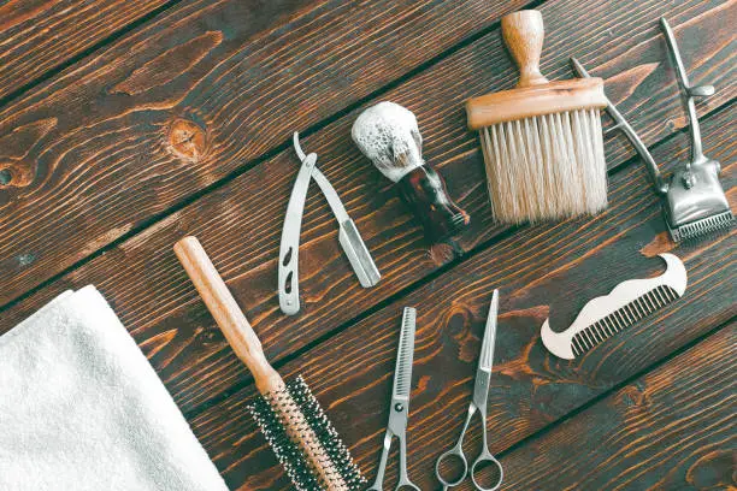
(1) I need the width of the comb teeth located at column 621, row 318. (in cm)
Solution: 1.7 centimetres
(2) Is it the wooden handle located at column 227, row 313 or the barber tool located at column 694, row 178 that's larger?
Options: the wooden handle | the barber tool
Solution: the barber tool
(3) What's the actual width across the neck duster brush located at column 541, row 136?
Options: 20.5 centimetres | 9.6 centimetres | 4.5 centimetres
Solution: 9.6 centimetres
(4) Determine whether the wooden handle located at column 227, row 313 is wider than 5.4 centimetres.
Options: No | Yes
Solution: No
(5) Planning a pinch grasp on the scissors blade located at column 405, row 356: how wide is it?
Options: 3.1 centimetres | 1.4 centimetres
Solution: 1.4 centimetres
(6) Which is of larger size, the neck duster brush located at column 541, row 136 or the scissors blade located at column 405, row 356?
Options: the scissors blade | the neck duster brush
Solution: the neck duster brush
